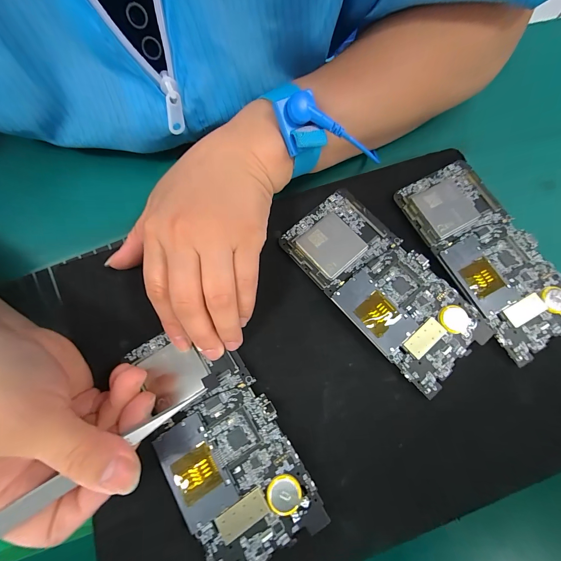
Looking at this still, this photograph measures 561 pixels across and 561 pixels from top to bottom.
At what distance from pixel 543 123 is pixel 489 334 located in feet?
3.451

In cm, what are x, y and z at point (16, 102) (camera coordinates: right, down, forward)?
(-17.3, -11.5, 19.0)

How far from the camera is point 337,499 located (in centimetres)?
16.4

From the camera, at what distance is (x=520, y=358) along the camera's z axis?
7.33 inches

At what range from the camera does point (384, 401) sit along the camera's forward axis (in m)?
0.187

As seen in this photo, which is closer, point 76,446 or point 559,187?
point 76,446

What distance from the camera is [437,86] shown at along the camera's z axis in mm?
202

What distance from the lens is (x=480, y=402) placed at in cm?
18.6

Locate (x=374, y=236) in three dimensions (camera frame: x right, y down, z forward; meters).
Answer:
(0.074, -0.034, 0.218)

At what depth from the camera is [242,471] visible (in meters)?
0.166

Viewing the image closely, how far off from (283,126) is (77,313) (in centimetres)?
20.3

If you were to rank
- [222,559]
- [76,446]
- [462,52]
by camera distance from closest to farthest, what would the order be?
[76,446], [222,559], [462,52]

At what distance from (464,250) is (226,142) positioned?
0.187 meters

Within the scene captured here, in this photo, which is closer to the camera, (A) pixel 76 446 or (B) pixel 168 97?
(A) pixel 76 446

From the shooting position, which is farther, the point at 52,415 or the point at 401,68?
the point at 401,68

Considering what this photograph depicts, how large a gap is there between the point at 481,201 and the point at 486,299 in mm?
82

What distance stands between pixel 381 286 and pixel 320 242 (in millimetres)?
57

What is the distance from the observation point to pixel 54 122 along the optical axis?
0.204 metres

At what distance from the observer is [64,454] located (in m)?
0.124

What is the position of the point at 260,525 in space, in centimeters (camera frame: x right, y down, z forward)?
(-1.1, 14.4, 15.4)

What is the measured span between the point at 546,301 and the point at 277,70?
0.837 ft

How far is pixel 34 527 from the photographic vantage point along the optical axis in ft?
0.414

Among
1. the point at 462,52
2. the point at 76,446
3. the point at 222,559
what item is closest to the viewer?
the point at 76,446
